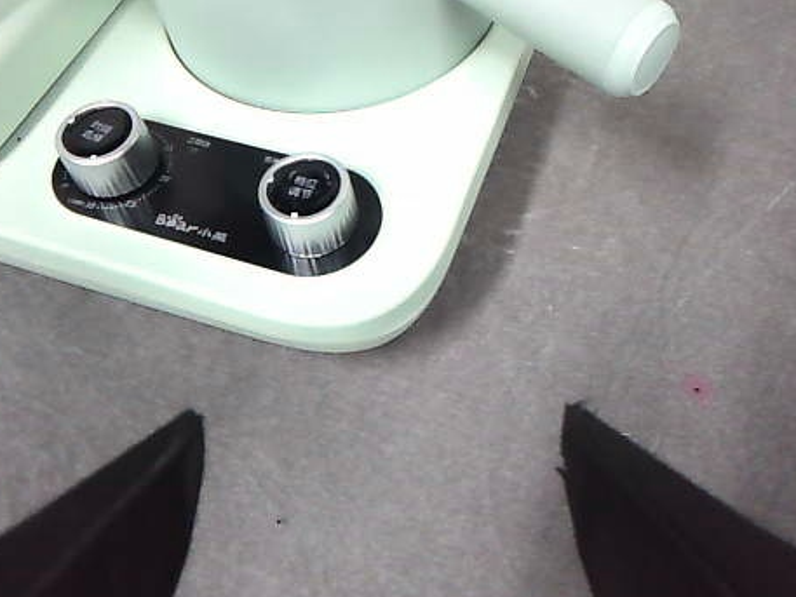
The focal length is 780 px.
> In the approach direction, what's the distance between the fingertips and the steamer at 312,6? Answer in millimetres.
approximately 184 mm
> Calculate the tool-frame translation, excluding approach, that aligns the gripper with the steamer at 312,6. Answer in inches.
left: 0.9 in, up: 2.0 in
